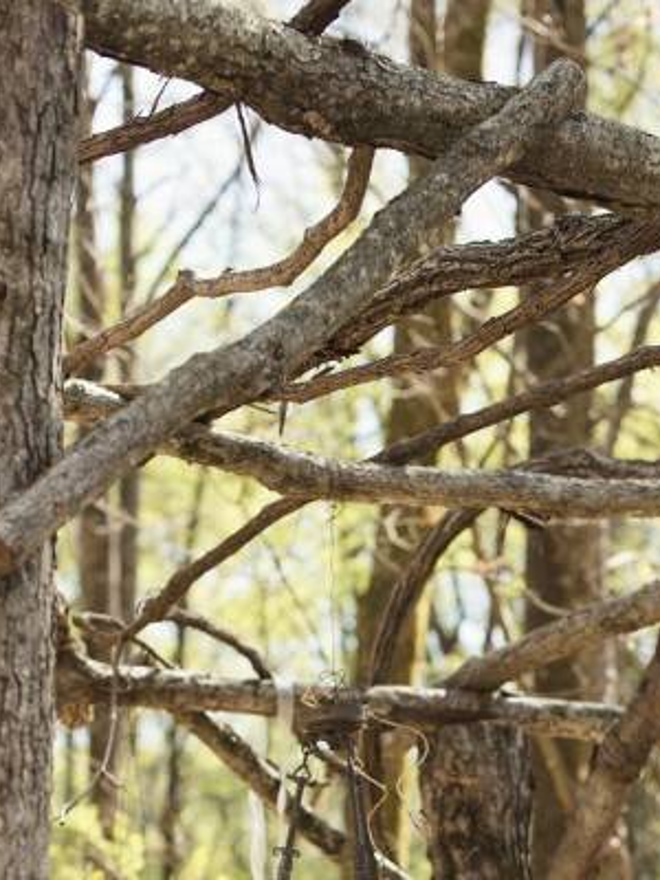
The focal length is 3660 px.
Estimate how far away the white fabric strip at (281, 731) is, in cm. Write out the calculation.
Opposite edges: (282, 676), (284, 817)
Actual span: about 35.6 cm
Apparent span = sqrt((284 - 282)^2 + (817 - 676)^2) = 141 px
Distance = focal length * actual span / apparent span = 3660 * 35.6 / 141 = 924.1 cm
